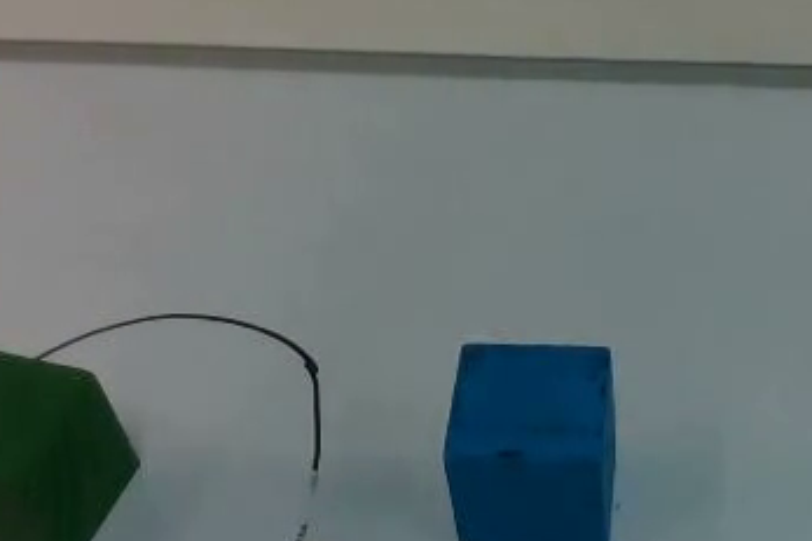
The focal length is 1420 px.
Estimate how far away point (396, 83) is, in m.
0.639
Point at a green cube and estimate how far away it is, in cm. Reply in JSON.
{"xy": [10, 453], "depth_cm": 44.0}
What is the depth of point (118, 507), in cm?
48.8
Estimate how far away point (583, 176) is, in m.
0.587
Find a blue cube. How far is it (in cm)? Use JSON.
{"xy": [532, 434], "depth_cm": 42.9}
